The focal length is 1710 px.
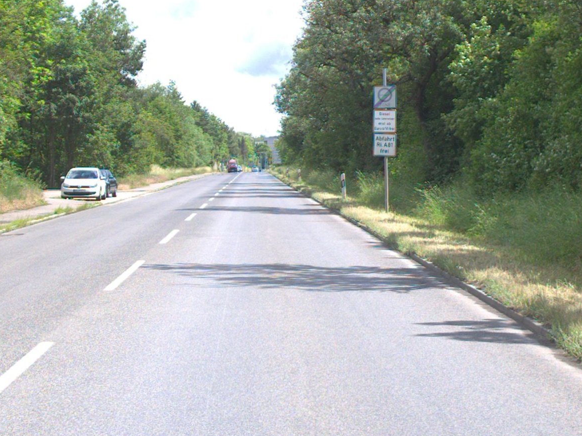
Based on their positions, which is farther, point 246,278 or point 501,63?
point 501,63

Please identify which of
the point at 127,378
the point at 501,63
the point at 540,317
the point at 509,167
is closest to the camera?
the point at 127,378

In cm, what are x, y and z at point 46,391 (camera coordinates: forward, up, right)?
(1117, -112, -159)

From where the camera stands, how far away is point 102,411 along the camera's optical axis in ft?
34.0

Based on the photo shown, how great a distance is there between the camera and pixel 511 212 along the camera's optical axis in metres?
36.8

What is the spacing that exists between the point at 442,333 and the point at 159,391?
449 cm

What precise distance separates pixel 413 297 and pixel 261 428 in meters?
9.76

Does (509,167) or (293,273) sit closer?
(293,273)

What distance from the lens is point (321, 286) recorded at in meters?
20.4

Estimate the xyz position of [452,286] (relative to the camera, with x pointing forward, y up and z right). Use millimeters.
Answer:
(20815, -833, 1955)

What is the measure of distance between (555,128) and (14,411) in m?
33.1

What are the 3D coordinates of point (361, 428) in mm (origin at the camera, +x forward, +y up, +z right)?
(9730, -1183, 402)

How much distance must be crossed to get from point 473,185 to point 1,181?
20362 millimetres

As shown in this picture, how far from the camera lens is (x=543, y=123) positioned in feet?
137

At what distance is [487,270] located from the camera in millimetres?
21023

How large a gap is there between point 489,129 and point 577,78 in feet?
29.4

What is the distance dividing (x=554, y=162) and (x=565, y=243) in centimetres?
1203

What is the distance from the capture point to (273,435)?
9.56m

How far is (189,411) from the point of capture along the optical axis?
1038 centimetres

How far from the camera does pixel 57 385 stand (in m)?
11.5

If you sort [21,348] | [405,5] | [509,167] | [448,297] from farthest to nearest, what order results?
[405,5] > [509,167] > [448,297] > [21,348]

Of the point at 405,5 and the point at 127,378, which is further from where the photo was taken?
the point at 405,5

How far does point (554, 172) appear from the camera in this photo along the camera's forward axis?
127 ft
